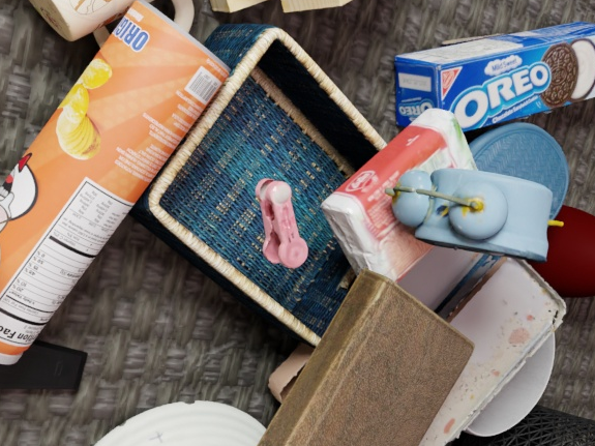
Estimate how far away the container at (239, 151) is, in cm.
65.2
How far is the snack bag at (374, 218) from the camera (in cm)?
65.9
